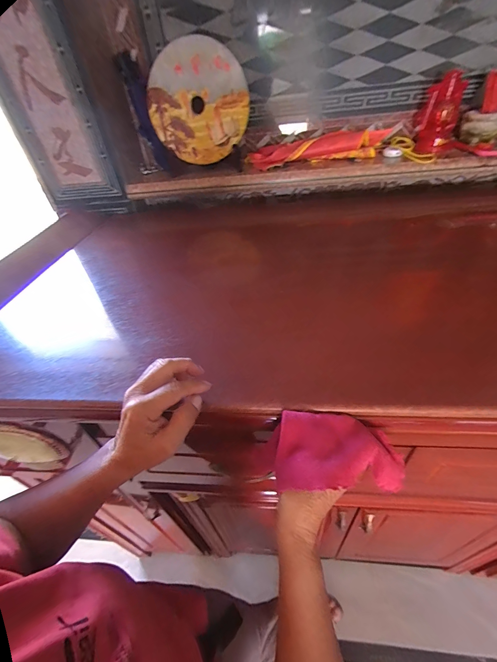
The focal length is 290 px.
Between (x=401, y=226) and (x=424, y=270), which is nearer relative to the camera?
(x=401, y=226)

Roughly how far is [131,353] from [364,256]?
0.92 meters

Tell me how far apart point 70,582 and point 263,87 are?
3.305 ft

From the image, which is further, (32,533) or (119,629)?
(32,533)

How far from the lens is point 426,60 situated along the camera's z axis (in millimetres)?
683

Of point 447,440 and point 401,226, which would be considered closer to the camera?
point 447,440

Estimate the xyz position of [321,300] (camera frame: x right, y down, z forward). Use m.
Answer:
(0.303, -0.127, 1.195)

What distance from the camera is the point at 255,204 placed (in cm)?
89.0

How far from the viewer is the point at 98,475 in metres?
0.29

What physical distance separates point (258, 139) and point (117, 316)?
26.89 inches

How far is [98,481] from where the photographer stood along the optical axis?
0.956ft

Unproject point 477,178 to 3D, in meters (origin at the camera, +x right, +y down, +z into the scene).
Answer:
(0.632, -0.421, 0.794)

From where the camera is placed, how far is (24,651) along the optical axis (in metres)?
0.18

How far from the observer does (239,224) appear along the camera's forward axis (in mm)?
895

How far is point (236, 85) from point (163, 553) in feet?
4.88

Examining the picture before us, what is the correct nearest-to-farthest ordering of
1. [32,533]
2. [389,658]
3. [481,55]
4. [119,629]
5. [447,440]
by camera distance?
[119,629], [32,533], [447,440], [481,55], [389,658]

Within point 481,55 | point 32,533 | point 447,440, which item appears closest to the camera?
point 32,533

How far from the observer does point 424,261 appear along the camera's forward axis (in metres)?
1.04

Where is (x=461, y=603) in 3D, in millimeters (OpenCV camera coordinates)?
(686, 879, 929)

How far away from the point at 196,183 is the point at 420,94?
621mm

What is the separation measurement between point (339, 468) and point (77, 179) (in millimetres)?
927

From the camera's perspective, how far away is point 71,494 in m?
0.29

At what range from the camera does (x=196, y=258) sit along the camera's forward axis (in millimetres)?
977
